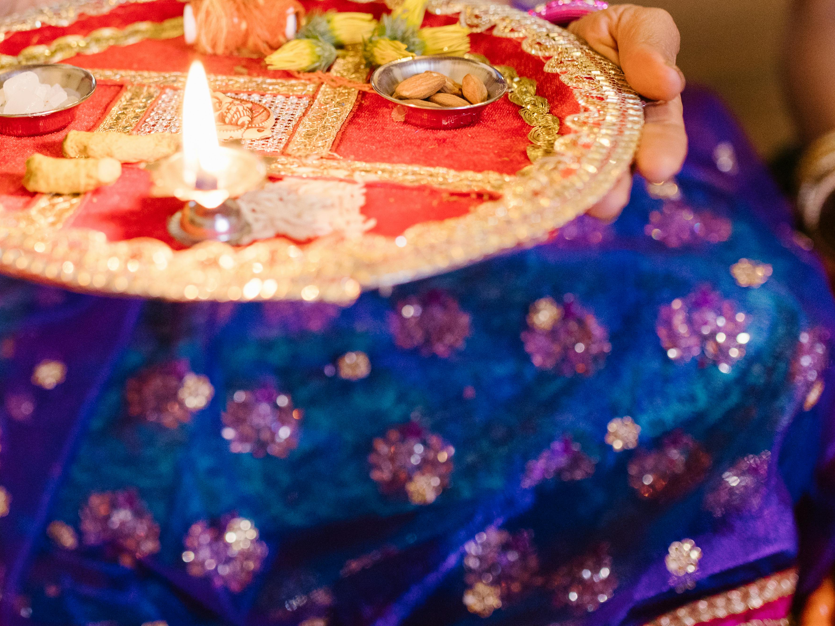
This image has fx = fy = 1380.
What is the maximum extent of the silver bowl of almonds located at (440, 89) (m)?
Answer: 0.059 m
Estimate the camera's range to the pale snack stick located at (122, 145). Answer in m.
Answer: 0.576 m
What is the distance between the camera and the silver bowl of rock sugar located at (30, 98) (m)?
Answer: 0.616 m
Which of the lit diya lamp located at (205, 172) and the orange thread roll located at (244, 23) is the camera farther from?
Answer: the orange thread roll
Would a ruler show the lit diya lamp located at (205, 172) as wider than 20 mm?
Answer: yes
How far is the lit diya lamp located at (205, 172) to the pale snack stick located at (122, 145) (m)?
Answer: 0.068 m
